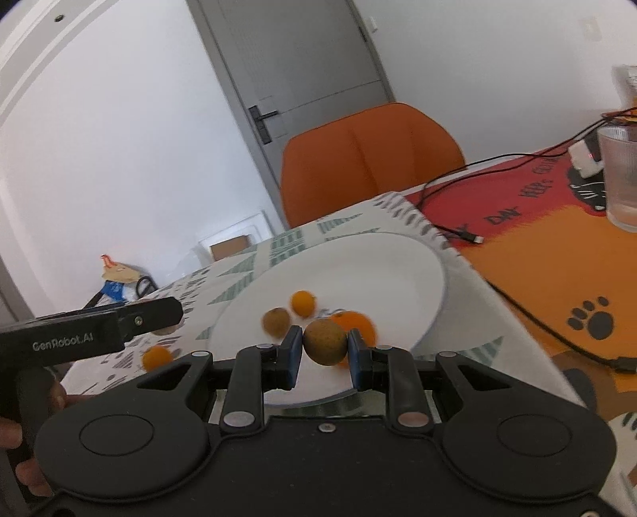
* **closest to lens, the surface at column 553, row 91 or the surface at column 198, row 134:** The surface at column 553, row 91.
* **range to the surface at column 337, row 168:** 730 mm.
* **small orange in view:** Yes.
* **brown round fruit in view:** Yes.
